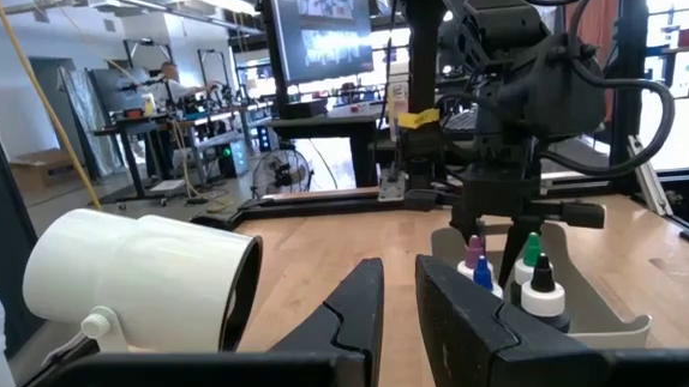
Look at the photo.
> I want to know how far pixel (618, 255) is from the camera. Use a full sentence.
The camera is separated from pixel (618, 255) by 19 inches.
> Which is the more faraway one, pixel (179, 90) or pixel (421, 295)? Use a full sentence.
Comparing how far pixel (179, 90) and pixel (421, 295) are from the camera, the farther is pixel (179, 90).
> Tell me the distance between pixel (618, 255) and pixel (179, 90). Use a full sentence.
The real-world distance between pixel (618, 255) and pixel (179, 90) is approximately 176 inches.
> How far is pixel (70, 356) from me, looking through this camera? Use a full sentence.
From where the picture was taken, pixel (70, 356) is about 16 inches away.
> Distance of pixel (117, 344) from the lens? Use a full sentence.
The camera is separated from pixel (117, 344) by 11 inches.
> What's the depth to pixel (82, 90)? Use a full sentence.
The camera depth at pixel (82, 90) is 176 inches.
